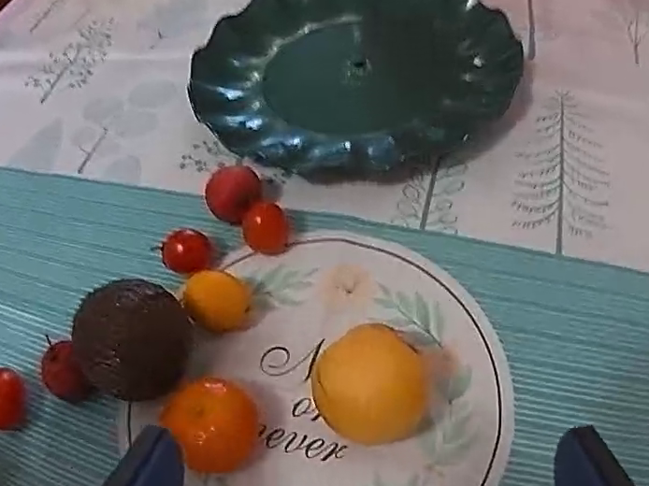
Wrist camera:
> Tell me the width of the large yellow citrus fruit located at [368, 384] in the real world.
50 mm.
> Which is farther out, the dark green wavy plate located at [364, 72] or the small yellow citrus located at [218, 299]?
The dark green wavy plate.
